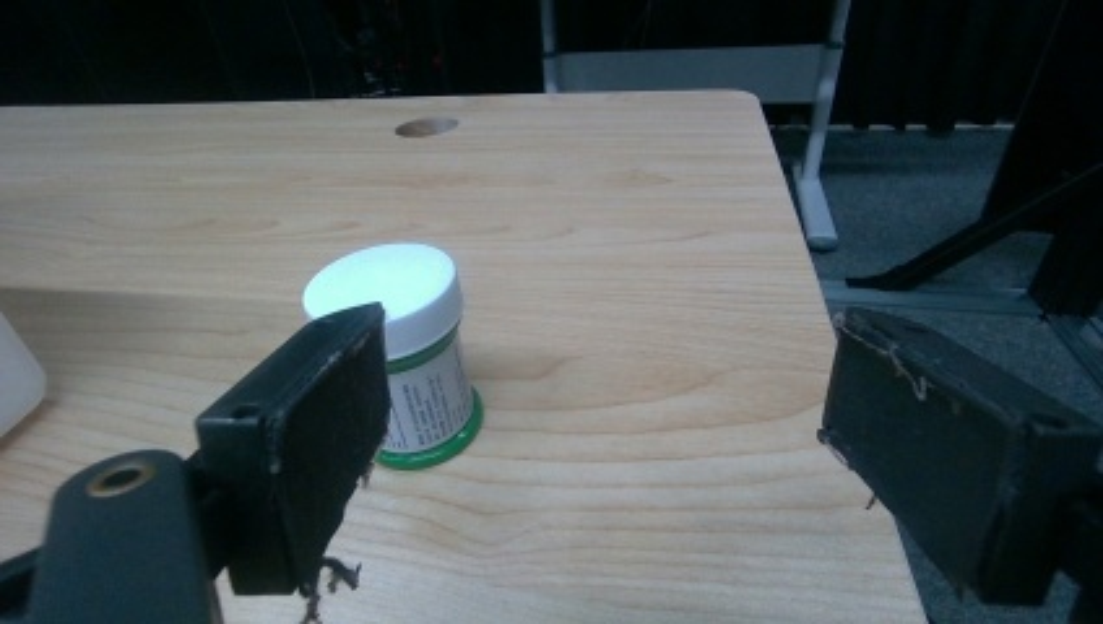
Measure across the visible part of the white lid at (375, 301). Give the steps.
Physical size: about 4.1 cm
Opposite edges: (303, 301), (461, 301)
Apparent size = 461 - 303 = 158 px
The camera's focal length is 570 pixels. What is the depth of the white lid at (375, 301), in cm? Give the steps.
Distance from the camera = focal length * physical size / apparent size = 570 * 4.1 / 158 = 14.8 cm
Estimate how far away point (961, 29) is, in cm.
176.2
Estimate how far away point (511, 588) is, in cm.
13.5
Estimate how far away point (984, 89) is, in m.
1.850
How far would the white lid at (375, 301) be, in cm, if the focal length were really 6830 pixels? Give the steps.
Distance from the camera = focal length * physical size / apparent size = 6830 * 4.1 / 158 = 177.2 cm
